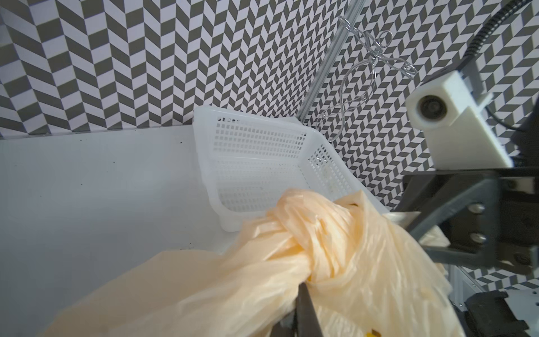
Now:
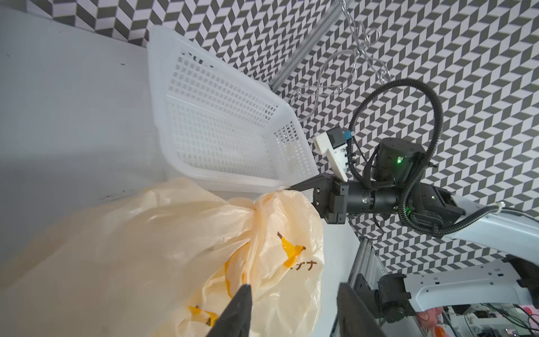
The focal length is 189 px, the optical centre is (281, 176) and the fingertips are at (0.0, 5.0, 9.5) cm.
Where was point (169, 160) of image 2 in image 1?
[217, 212]
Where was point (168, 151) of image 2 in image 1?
[216, 203]
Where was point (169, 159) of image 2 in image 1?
[216, 211]
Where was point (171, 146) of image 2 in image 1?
[218, 198]
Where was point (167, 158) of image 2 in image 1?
[215, 211]
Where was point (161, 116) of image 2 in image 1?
[208, 174]
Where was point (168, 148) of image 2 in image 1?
[215, 201]
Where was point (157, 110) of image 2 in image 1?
[204, 172]
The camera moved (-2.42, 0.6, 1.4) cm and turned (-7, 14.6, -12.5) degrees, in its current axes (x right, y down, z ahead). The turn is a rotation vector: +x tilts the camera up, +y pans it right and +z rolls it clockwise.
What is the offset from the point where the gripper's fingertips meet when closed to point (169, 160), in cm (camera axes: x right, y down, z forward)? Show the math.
Match in image 1: (217, 212)
Lens distortion: small, but non-square pixels can throw off triangulation
Depth ≈ 23.8 cm
Right of the camera = (x - centre x) × depth / focal length = (169 - 281) × 23.8 / 189 = -14.1 cm
Down from the camera = (y - centre y) × depth / focal length = (160 - 176) × 23.8 / 189 = -2.0 cm
From the fingertips = (right, down, depth) - fingertips = (-14.1, -2.0, 23.8) - (0.0, 5.0, 9.5) = (-14.1, -7.0, 14.3) cm
Between the fingers? no
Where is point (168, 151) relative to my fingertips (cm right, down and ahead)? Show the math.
Match in image 1: (216, 203)
Lens distortion: small, but non-square pixels can throw off triangulation
Depth ≈ 24.2 cm
Right of the camera = (x - centre x) × depth / focal length = (168 - 281) × 24.2 / 189 = -14.5 cm
Down from the camera = (y - centre y) × depth / focal length = (151 - 176) × 24.2 / 189 = -3.2 cm
From the fingertips = (right, down, depth) - fingertips = (-14.5, -3.2, 24.2) - (0.0, 5.0, 9.5) = (-14.5, -8.2, 14.7) cm
Between the fingers? no
